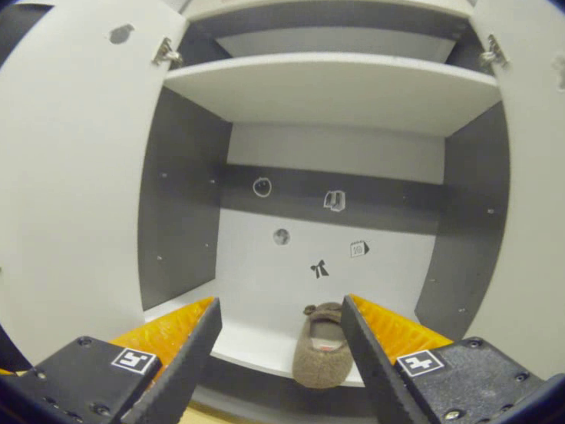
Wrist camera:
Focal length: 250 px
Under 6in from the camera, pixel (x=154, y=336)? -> Yep
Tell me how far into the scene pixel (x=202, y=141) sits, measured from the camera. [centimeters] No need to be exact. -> 45cm or so.
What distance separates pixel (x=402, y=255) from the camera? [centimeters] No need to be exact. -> Looks like 45cm.
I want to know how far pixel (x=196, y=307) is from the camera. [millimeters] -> Pixel (x=196, y=307) sits about 134mm away.
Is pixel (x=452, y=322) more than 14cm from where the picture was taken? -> Yep
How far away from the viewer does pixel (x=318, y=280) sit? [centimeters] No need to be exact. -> 50cm, roughly.
